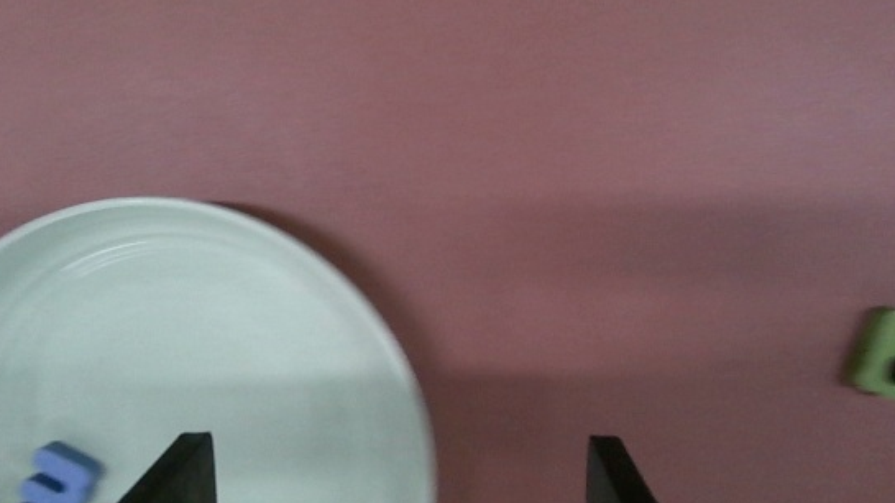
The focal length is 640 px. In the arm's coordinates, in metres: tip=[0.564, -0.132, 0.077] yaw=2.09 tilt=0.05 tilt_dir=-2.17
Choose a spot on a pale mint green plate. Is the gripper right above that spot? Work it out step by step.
Pale mint green plate: at (119, 326)
Going straight down, the gripper lands at: (414, 403)
Offset right in the picture ≈ -0.116 m
Offset up in the picture ≈ 0.024 m
Picture right, in the arm's axes = (cos(yaw), sin(yaw)) = (cos(2.09), sin(2.09)) = (-0.496, 0.868)
Picture up, in the arm's axes = (-sin(yaw), cos(yaw)) = (-0.868, -0.496)
Move = offset right · picture right + offset up · picture up = -0.116 · (-0.496, 0.868) + 0.024 · (-0.868, -0.496) = (0.037, -0.113) m
Goal = tip + move = (0.564, -0.132) + (0.037, -0.113) = (0.601, -0.245) m
Length of the move = √(0.037² + (-0.113)²) = 0.119 m
Lined up (within 0.02 m)? 0.119 ≥ 0.02, so no
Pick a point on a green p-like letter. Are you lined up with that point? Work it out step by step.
Green p-like letter: at (892, 367)
Going straight down, the gripper lands at: (414, 403)
Offset right in the picture ≈ 0.183 m
Offset up in the picture ≈ 0.002 m
Picture right, in the arm's axes = (cos(yaw), sin(yaw)) = (cos(2.09), sin(2.09)) = (-0.496, 0.868)
Picture up, in the arm's axes = (-sin(yaw), cos(yaw)) = (-0.868, -0.496)
Move = offset right · picture right + offset up · picture up = 0.183 · (-0.496, 0.868) + 0.002 · (-0.868, -0.496) = (-0.093, 0.158) m
Goal = tip + move = (0.564, -0.132) + (-0.093, 0.158) = (0.471, 0.026) m
Length of the move = √((-0.093)² + 0.158²) = 0.183 m
Lined up (within 0.02 m)? 0.183 ≥ 0.02, so no
